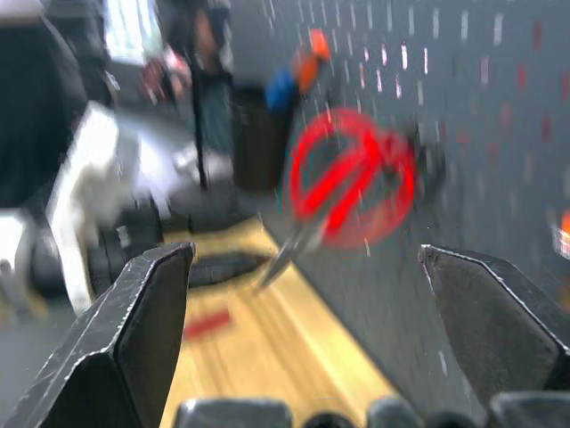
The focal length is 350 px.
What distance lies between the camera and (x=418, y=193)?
0.970 ft

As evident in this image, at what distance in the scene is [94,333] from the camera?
0.201 ft

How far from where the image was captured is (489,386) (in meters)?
0.07

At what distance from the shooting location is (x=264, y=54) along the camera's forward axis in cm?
49.7

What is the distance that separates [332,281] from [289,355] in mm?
116

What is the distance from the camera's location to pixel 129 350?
0.06 m

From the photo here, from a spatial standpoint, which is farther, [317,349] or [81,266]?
[317,349]

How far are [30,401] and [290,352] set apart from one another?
388 millimetres

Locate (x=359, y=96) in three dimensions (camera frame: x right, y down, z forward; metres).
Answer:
(0.076, -0.112, 0.336)

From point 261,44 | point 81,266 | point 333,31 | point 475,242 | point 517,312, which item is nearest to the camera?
point 517,312

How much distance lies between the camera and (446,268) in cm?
9.4

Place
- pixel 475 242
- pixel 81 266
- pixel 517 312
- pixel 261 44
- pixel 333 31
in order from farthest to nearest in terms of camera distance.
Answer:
pixel 261 44 > pixel 333 31 > pixel 475 242 > pixel 81 266 > pixel 517 312

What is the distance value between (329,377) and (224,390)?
0.11 m

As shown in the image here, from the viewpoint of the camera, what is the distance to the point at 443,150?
267 millimetres

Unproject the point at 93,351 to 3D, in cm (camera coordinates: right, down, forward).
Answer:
(-3.1, 2.3, 5.8)

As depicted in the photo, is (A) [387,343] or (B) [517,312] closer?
(B) [517,312]

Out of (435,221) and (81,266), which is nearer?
(81,266)

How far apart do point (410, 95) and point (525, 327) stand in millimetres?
254

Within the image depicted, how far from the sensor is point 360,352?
41.5cm

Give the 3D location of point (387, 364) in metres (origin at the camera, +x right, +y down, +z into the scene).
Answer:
(0.122, 0.172, 0.399)

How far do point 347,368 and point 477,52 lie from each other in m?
0.33

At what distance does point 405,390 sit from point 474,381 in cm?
34.9

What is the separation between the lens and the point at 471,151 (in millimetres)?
251
